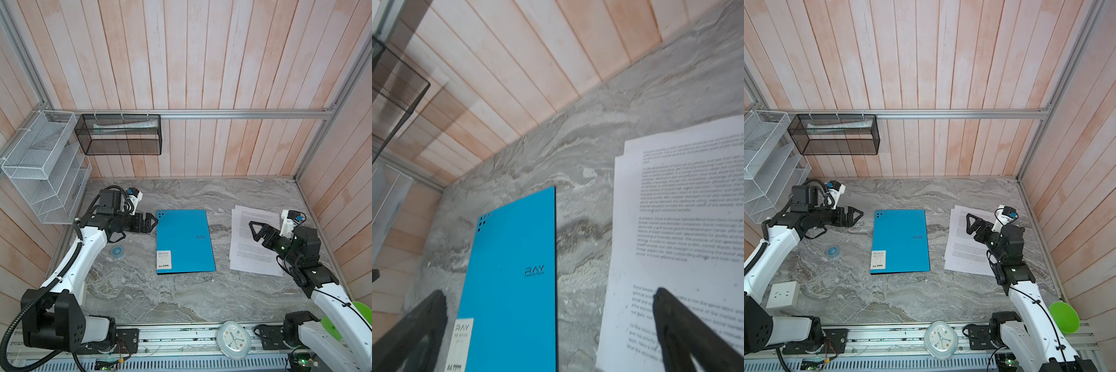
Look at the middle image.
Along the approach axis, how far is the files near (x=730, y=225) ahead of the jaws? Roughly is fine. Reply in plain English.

The approach depth from the fingertips to the files near (x=730, y=225) is about 0.11 metres.

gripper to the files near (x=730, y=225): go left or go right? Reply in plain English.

To line up with the files near (x=730, y=225), the gripper must shift right.

